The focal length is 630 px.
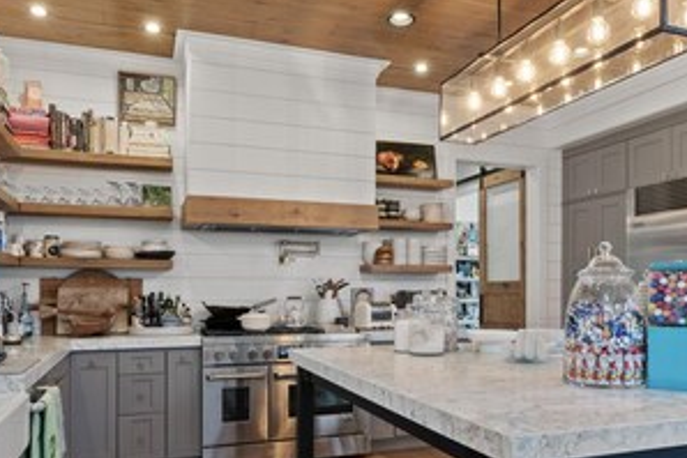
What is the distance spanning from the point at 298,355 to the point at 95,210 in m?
2.33

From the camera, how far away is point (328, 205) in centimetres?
464

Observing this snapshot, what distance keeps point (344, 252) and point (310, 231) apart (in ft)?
1.25

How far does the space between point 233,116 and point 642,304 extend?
3344mm

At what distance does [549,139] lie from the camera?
562 centimetres

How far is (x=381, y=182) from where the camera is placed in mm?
5175

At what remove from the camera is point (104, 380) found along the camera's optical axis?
3.85m

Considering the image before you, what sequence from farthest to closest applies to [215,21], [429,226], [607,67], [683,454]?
1. [429,226]
2. [215,21]
3. [607,67]
4. [683,454]

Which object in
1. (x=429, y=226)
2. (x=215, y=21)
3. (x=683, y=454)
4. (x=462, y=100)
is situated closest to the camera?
(x=683, y=454)

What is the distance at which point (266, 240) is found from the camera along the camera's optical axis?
4.93 meters

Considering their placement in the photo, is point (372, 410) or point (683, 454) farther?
point (372, 410)

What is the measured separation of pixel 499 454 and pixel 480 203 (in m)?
5.63

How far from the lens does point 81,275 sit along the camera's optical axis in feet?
14.6

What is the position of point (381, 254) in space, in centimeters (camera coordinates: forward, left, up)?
(519, -32, -23)

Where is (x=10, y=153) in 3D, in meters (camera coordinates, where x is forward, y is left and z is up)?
(4.11, 2.07, 0.45)

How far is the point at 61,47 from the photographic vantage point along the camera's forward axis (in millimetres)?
4591

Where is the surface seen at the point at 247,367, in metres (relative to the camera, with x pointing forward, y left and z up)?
(4.12, 0.63, -0.93)

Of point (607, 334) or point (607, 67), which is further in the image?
point (607, 67)

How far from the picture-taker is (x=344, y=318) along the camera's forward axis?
497 centimetres

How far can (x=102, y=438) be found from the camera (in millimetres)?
3809

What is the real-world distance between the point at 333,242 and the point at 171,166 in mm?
1355

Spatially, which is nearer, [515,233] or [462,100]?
[462,100]

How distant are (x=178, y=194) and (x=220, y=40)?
3.61 ft
